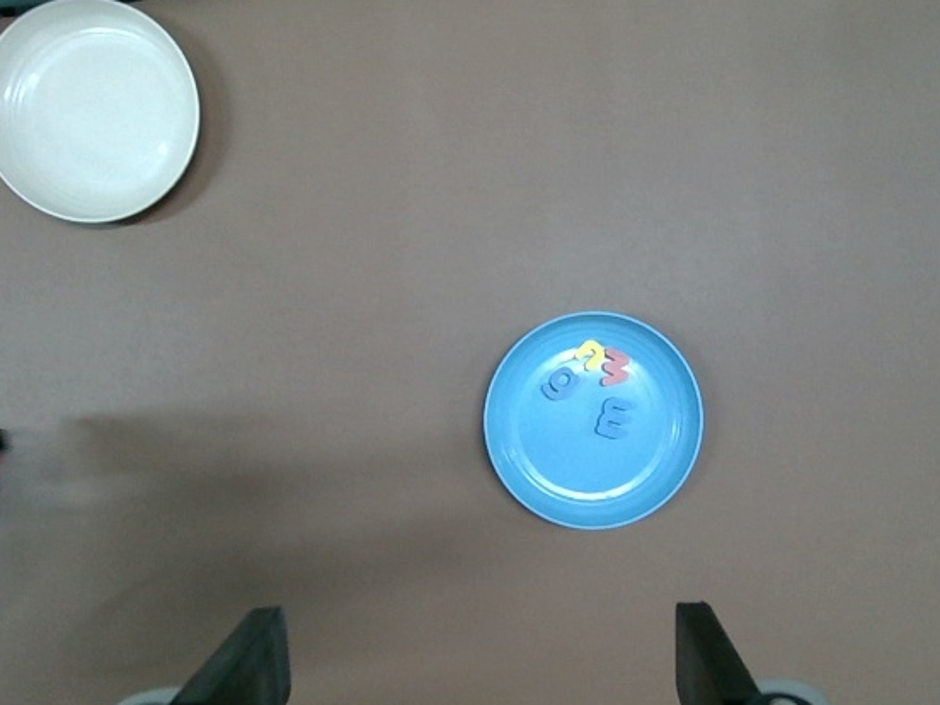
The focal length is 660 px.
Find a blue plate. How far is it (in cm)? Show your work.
Position in the image: (593, 404)
Endpoints: (517, 344), (670, 497)
Span in pixels = sqrt((670 - 517)**2 + (497 - 344)**2) = 216 px
Actual span ~ 19.6 cm
Distance from the camera = focal length * actual span / span in pixels = 660 * 19.6 / 216 = 59.9 cm
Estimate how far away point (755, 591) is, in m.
0.624
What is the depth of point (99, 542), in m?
0.621
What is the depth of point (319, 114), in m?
0.606
